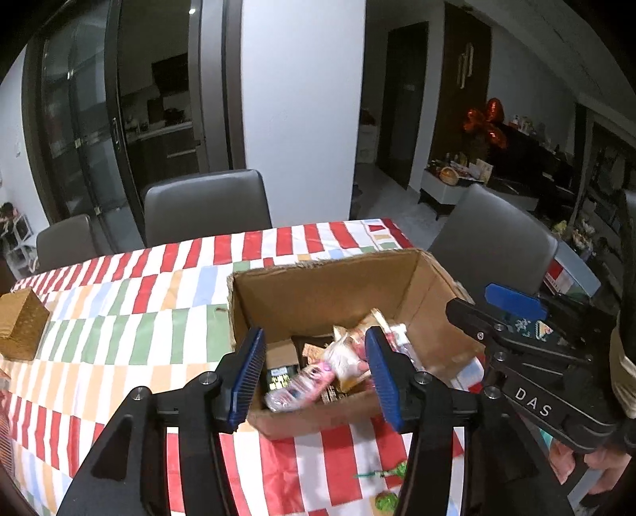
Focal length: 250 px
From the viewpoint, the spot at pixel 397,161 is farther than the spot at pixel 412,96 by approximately 0.671 metres.
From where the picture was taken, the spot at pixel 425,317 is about 0.297 metres away.
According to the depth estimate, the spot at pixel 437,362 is 0.274 metres from the camera.
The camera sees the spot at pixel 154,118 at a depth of 2.384 metres.
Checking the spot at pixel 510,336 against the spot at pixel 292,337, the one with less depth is the spot at pixel 510,336.
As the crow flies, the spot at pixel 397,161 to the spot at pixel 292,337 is 3.089 metres.
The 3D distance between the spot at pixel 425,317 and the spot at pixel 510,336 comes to 0.212 metres.
